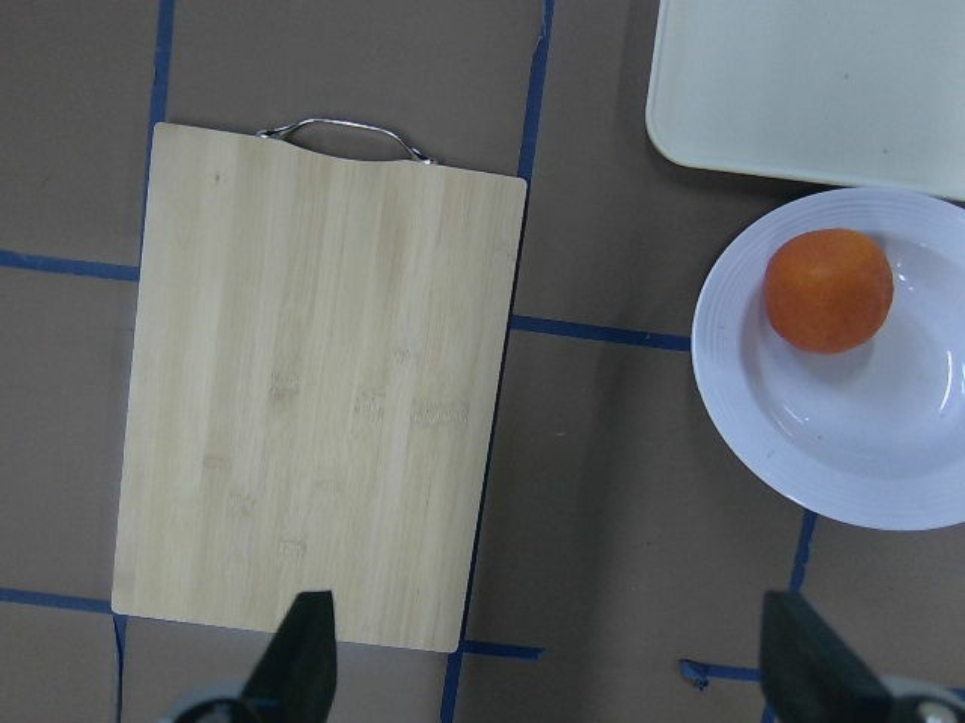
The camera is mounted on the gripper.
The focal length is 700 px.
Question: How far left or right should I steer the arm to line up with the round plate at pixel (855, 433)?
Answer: right: 25.1 cm

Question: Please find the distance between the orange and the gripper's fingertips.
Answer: 35.6 cm

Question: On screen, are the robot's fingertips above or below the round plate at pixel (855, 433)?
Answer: below

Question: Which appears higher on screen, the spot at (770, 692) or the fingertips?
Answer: the fingertips

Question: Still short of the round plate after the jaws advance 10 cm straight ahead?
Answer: yes

